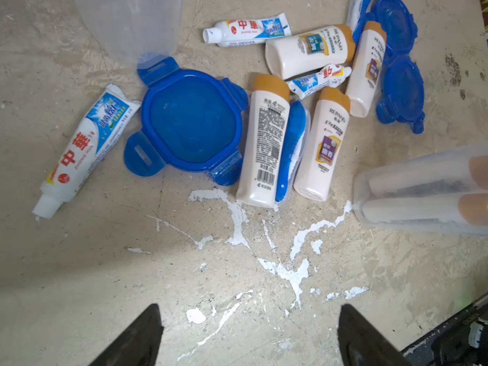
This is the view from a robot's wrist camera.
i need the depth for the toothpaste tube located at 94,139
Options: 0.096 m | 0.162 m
0.162 m

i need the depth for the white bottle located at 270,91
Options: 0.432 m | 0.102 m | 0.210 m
0.210 m

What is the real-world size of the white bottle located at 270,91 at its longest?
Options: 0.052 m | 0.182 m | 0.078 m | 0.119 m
0.119 m

